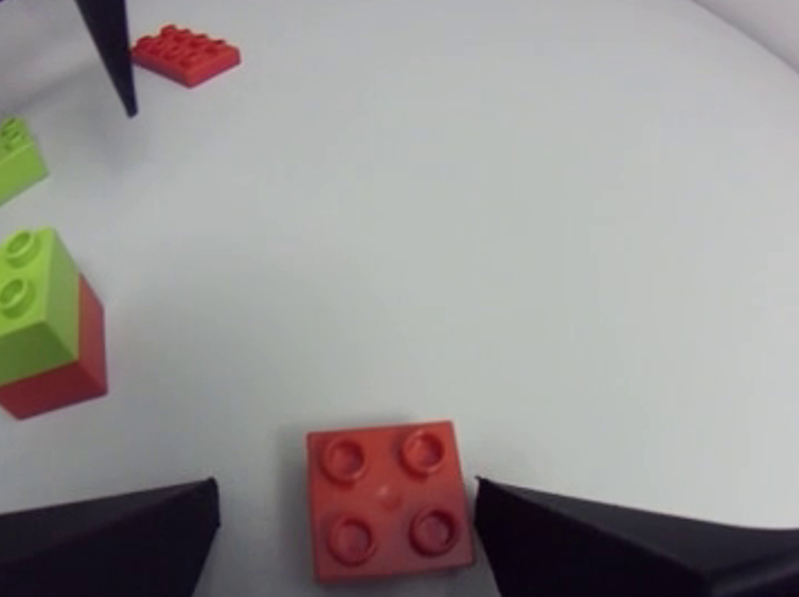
Tell me how wide the loose red brick near x=390, y=499 is.
3.2 cm
Depth to the loose red brick near x=390, y=499, please.
10.0 cm
